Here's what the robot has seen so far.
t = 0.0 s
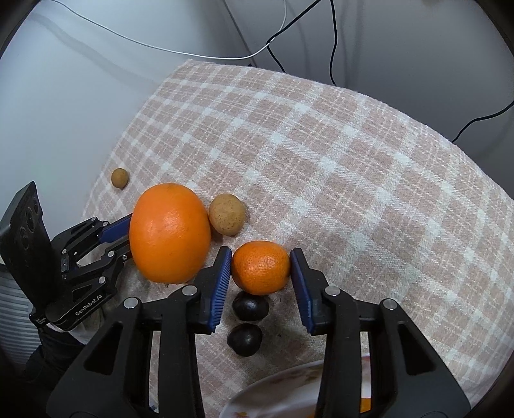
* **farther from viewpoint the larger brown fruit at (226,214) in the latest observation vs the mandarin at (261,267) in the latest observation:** the larger brown fruit
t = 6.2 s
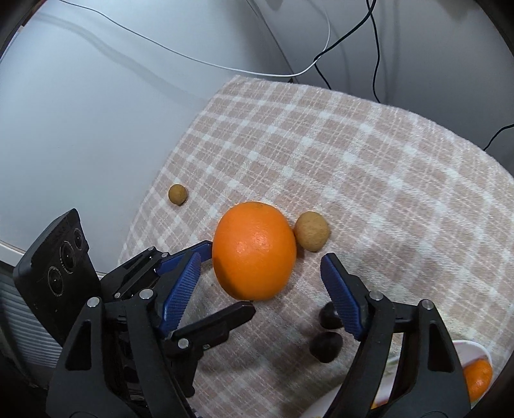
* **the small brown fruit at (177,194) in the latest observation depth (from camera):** 9.4 inches
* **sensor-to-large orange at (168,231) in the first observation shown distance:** 4.5 inches
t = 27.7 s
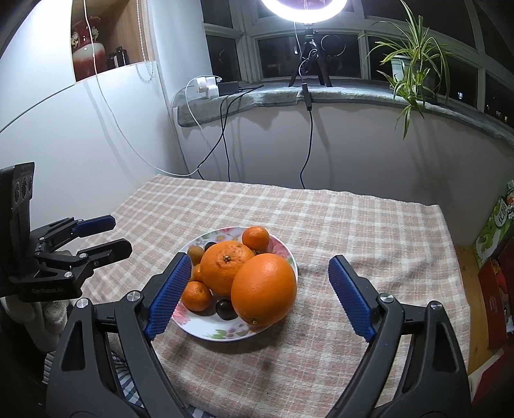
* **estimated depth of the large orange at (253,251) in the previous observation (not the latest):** 4.8 inches
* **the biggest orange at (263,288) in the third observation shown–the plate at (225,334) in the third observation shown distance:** 3.0 inches
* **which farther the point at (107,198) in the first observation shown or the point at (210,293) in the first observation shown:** the point at (107,198) in the first observation shown
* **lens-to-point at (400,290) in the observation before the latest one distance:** 4.4 inches
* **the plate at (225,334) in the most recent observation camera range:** 6.8 inches
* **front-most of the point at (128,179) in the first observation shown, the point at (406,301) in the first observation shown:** the point at (406,301) in the first observation shown
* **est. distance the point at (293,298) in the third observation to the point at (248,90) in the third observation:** 23.0 inches
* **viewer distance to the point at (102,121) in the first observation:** 8.9 inches
